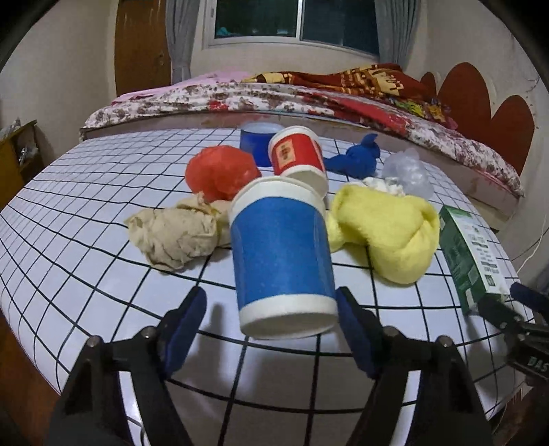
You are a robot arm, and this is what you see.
Find a beige paper wad. Give the pixel, then the depth in centimeters. (175, 233), 14.2 cm
What distance separates the spot at pixel (422, 136) from the camera? 41.8 cm.
Which one is closer to the lens, the blue paper cup near (281, 254) or the spot at pixel (127, 252), in this image? The blue paper cup near (281, 254).
